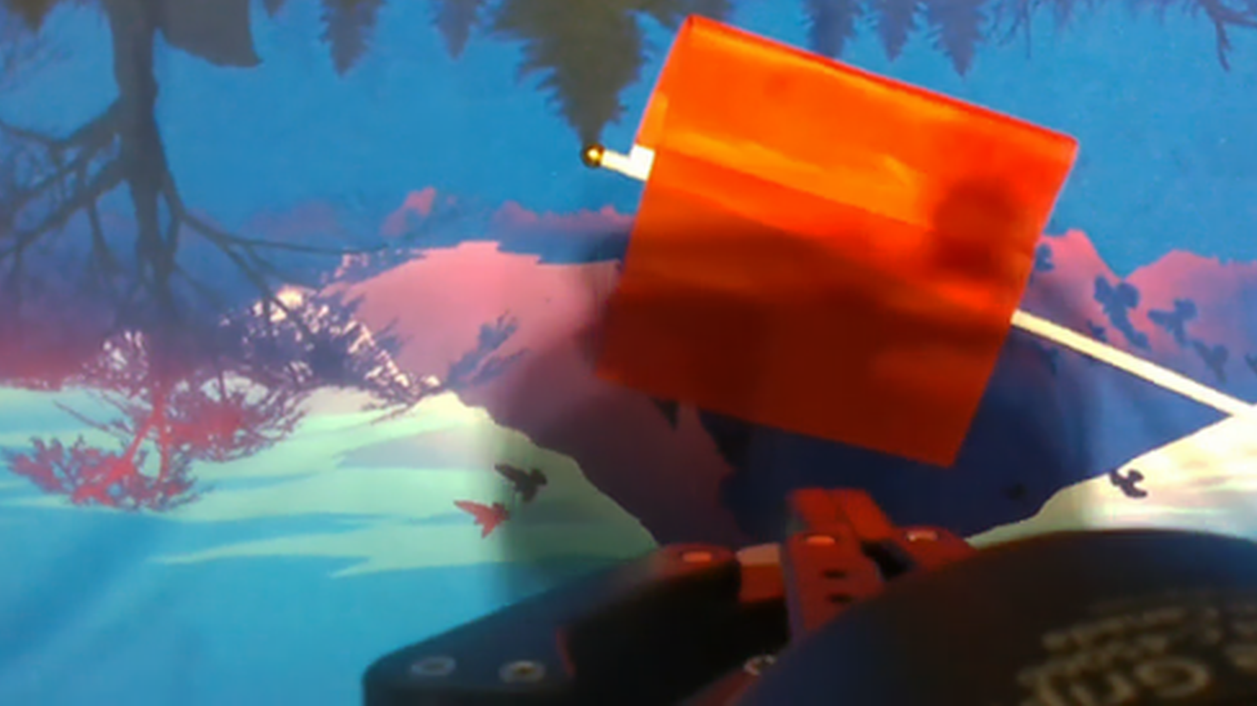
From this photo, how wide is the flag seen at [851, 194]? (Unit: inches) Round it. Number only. 6
